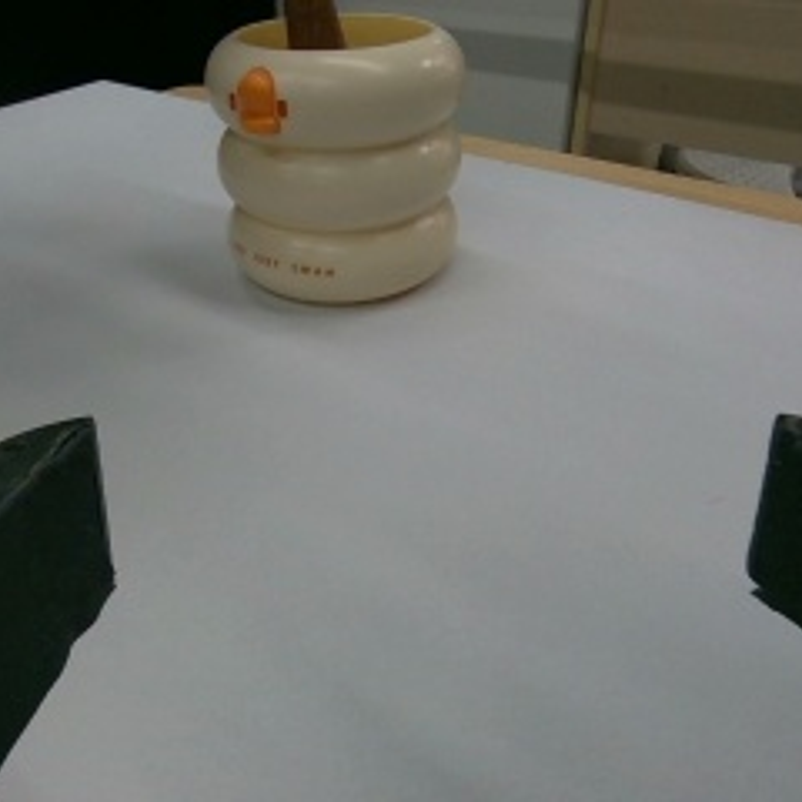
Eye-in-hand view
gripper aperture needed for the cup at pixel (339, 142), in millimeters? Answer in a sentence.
A grasp on the cup at pixel (339, 142) requires a jaw opening of about 97 mm.
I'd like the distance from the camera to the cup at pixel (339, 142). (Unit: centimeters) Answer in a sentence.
The cup at pixel (339, 142) is at a depth of 26.4 cm.
